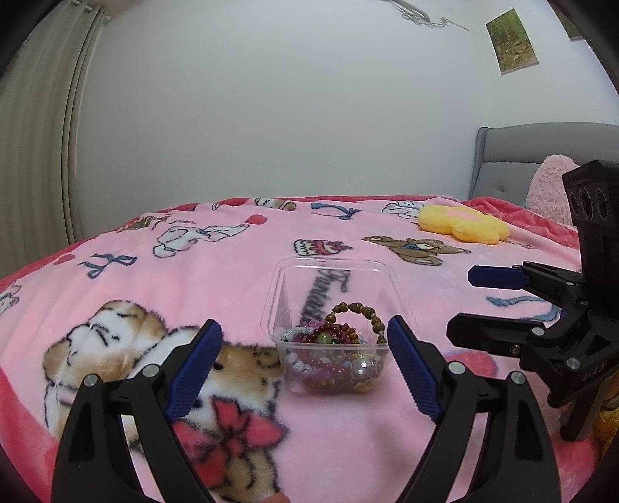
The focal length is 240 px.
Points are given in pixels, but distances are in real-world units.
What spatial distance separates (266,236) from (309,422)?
0.449 m

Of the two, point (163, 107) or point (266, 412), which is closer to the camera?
point (266, 412)

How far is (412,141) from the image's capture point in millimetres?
1203

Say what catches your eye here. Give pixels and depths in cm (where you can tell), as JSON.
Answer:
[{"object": "grey headboard", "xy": [503, 155]}, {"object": "pink plush", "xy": [549, 186]}, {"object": "clear plastic box", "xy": [333, 271]}, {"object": "yellow flower cushion", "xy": [462, 224], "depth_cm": 54.1}]

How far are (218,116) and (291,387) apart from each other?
143.5 cm

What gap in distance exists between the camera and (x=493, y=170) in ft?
3.495

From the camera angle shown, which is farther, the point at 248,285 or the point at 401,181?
the point at 401,181

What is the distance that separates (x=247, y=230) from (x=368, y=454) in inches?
22.58

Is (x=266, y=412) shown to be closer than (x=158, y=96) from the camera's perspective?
Yes

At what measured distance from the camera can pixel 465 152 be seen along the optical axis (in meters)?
1.217

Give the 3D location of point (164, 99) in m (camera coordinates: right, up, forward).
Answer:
(-0.906, 1.021, 1.054)

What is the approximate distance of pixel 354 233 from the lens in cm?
57.2

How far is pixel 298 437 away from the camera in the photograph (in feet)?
0.403

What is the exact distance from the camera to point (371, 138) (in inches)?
47.37

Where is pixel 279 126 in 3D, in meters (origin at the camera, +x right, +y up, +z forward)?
(-0.153, 0.742, 1.174)

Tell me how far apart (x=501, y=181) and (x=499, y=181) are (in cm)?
2.2

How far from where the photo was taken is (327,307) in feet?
0.883

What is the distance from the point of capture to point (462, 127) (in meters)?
1.152
